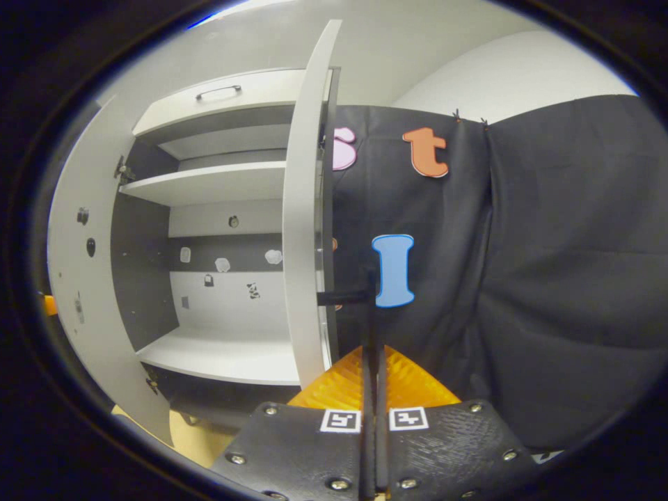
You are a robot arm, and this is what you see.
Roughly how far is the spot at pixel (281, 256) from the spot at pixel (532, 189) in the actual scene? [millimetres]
The distance is about 876 millimetres.

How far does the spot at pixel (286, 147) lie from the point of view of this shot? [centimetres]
Depth: 58.0 centimetres.

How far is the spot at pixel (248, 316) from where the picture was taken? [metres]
0.655 metres.

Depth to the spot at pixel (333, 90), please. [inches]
Approximately 12.3 inches.

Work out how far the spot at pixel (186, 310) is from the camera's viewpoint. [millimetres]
The depth is 616 millimetres.

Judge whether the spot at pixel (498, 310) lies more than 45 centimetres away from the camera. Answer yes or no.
yes

